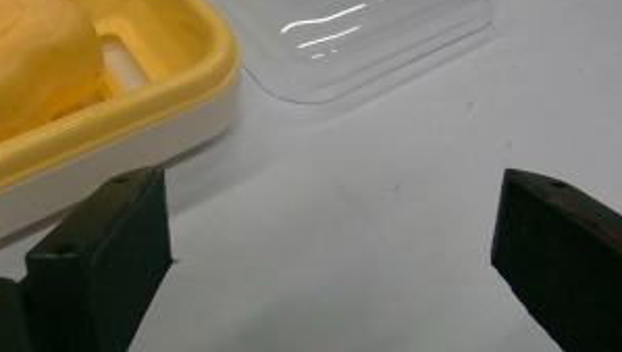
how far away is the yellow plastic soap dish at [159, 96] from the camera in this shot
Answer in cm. 12.4 centimeters
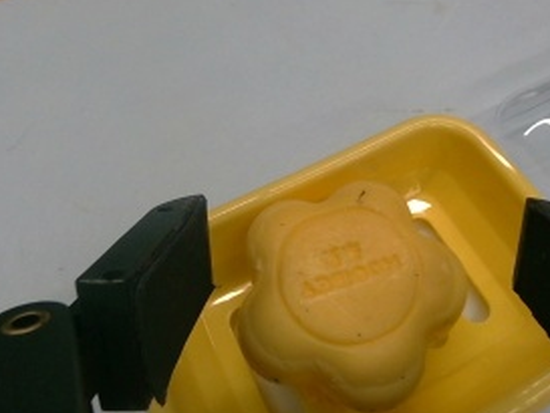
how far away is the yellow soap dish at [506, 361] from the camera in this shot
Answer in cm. 13.0 centimeters
